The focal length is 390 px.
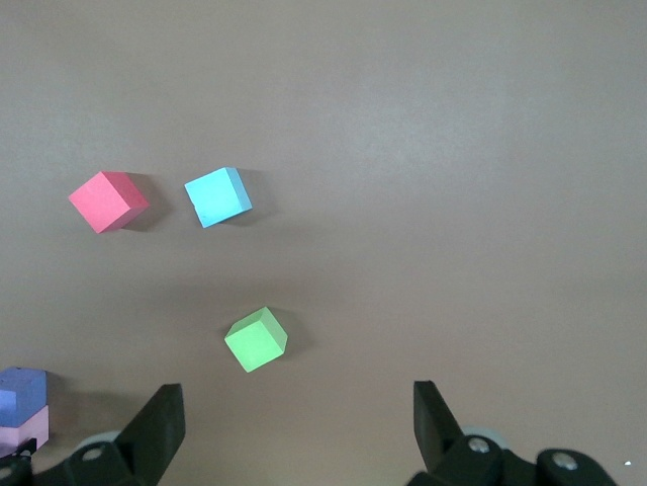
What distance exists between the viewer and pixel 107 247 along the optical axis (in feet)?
1.891

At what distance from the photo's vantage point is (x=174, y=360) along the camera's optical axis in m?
0.605

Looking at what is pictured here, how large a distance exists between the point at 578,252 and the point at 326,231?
0.368 meters

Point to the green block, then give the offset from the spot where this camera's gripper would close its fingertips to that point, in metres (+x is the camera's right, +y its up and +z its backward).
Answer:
(254, 338), offset (-0.087, -0.068, -0.368)

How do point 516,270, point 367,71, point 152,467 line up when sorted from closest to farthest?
point 152,467
point 367,71
point 516,270

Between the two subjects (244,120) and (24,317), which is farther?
(24,317)

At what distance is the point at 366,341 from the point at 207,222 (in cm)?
29.1

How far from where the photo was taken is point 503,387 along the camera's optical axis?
60.2cm

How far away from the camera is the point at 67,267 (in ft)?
1.911

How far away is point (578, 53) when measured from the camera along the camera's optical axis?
0.518 m

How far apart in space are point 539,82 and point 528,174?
123 mm

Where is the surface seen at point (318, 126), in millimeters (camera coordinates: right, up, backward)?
(-10, 164, -542)

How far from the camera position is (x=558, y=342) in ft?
1.930

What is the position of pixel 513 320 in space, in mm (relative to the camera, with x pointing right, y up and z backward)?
(280, -114, -583)

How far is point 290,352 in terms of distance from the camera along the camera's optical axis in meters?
0.599

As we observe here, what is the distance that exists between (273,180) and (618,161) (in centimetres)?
48.3

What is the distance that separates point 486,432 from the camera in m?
0.615
